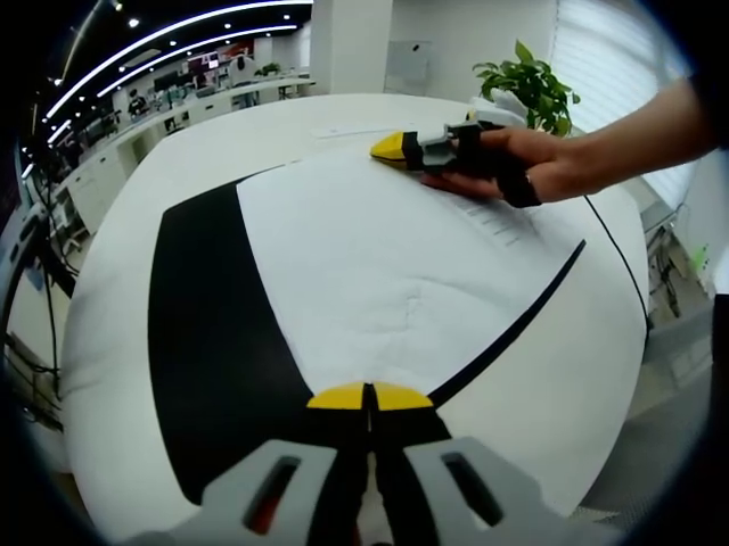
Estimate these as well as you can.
**Question:** For my depth test, please say which of the spot at 259,379 and the blank page @ 376,261 is the farther object.
A) the blank page @ 376,261
B) the spot at 259,379
**Answer:** A)

**Question:** Between the spot at 219,195 and the spot at 527,410, what's closest to the camera?
A) the spot at 219,195
B) the spot at 527,410
**Answer:** B)

**Question:** Could you estimate how far the spot at 303,221 is from the camera?
A) 11.7 centimeters
B) 20.7 centimeters
**Answer:** B)

